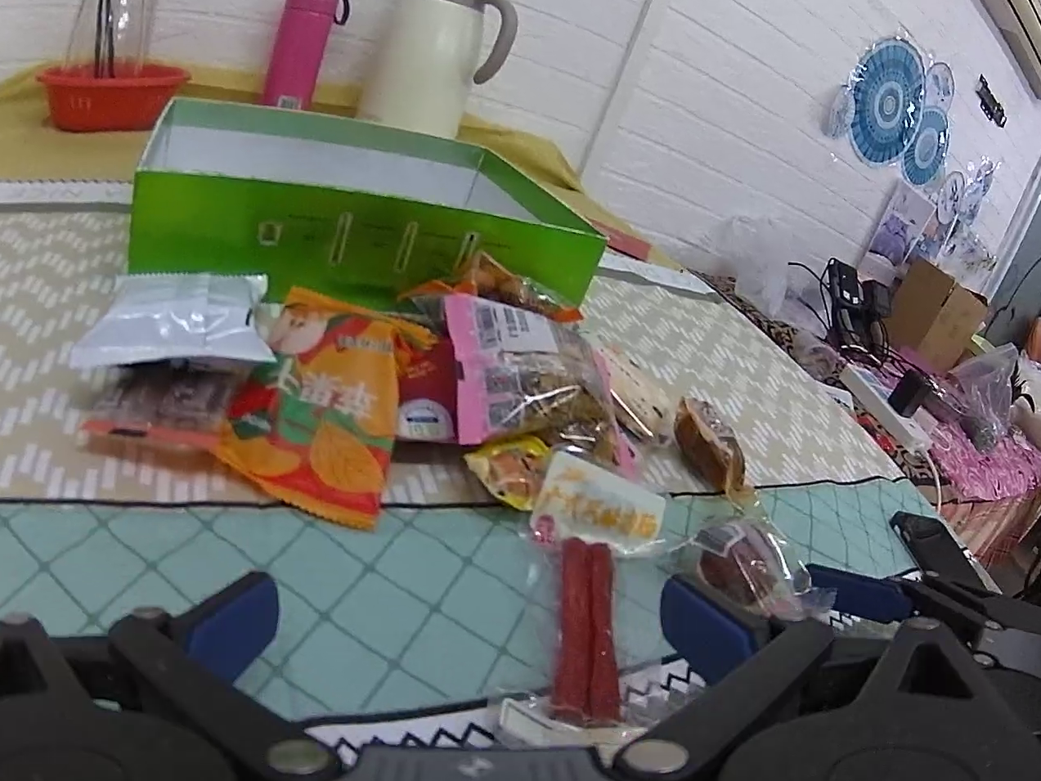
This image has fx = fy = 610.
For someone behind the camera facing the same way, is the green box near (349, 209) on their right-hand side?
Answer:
no
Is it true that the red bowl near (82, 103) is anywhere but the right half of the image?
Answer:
yes
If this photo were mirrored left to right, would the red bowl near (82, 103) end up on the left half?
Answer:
no
